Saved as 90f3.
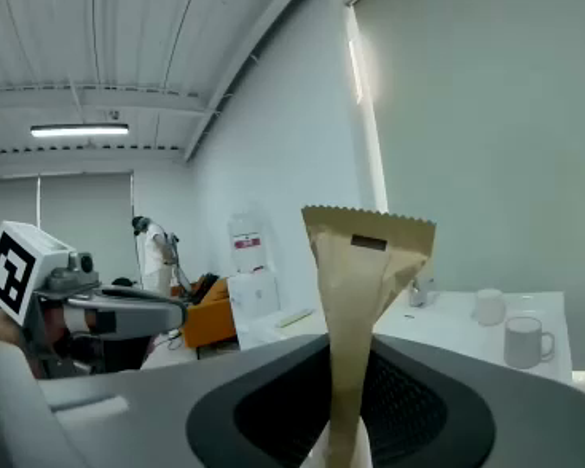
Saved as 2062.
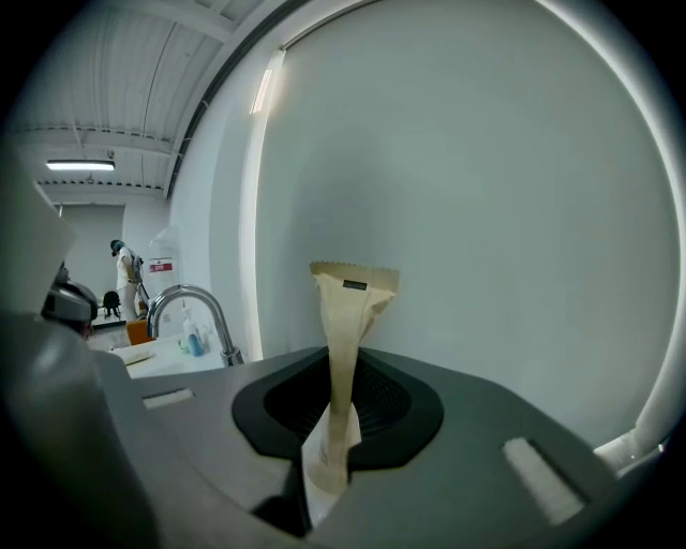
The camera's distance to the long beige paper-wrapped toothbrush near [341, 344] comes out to 9.5 centimetres.
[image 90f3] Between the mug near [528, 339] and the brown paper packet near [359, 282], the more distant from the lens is the mug.
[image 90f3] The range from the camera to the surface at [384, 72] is 104.9 centimetres.
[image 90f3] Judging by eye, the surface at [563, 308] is 43.2 centimetres from the camera.
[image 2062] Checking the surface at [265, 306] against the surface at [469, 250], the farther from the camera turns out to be the surface at [265, 306].
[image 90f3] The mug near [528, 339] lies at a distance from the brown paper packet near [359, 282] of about 55.7 centimetres.
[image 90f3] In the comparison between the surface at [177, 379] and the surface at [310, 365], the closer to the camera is the surface at [177, 379].
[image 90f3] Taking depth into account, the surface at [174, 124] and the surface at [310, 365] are 428.8 centimetres apart.
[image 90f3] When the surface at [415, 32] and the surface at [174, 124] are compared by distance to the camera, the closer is the surface at [415, 32].
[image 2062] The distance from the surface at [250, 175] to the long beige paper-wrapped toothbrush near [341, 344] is 74.7 centimetres.
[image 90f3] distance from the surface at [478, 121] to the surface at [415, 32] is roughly 60.7 centimetres
